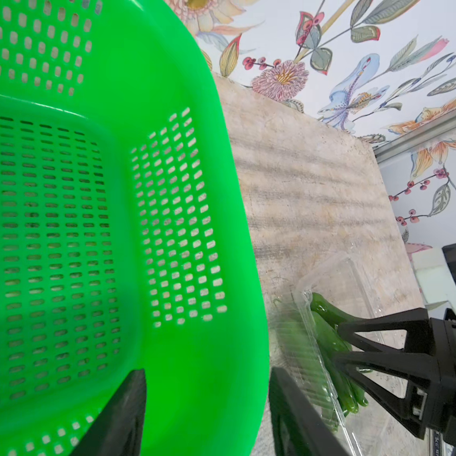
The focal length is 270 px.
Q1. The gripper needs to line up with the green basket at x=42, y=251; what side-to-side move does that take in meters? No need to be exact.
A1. 0.11 m to the left

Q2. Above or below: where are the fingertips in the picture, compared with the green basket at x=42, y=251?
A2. below

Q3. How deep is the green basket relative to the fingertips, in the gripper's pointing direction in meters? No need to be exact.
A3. 0.09 m

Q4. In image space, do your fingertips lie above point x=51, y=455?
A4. yes

